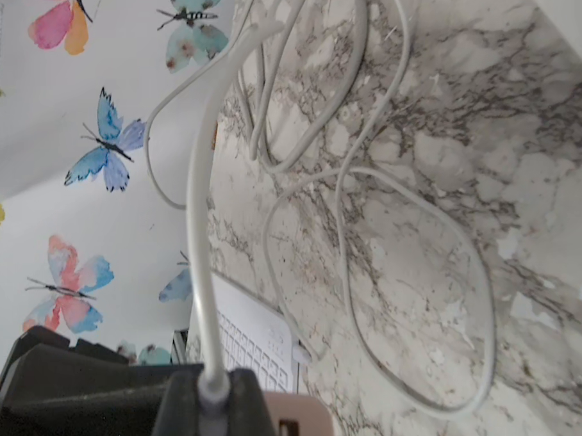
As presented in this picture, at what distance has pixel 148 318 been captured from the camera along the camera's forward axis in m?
0.69

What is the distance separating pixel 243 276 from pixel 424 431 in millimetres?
244

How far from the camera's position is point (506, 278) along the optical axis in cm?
20.3

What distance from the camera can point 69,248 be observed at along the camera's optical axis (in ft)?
1.96

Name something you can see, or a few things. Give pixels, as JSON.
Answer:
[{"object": "white cable", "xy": [199, 197]}]

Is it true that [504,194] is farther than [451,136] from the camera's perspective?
No

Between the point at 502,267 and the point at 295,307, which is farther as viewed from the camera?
the point at 295,307

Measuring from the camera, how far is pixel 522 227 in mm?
197

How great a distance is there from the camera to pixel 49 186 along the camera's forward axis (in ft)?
1.83

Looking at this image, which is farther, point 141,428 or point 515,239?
point 515,239

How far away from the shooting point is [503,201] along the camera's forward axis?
0.20 m

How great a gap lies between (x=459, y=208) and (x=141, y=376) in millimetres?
161

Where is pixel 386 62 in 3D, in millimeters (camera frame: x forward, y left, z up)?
(268, -55, 89)

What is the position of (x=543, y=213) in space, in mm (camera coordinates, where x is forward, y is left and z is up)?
(190, -93, 4)

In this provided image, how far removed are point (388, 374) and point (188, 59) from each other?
47.8 centimetres

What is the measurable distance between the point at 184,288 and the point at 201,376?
24.94 inches

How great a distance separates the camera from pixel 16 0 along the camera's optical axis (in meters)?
0.47

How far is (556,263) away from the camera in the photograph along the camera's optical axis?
0.19 metres
